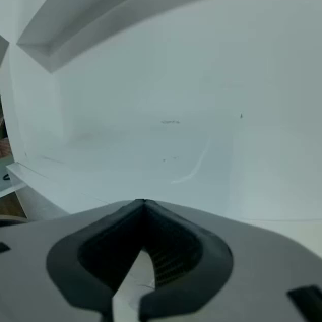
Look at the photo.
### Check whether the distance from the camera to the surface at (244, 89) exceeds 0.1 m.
yes

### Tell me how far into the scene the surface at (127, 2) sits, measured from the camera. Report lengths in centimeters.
28.7 cm

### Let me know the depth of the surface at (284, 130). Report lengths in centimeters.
29.1 cm

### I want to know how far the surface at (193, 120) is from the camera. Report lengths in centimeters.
37.0 cm

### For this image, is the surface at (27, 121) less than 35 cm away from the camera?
no

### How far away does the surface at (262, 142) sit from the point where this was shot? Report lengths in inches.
12.7 in

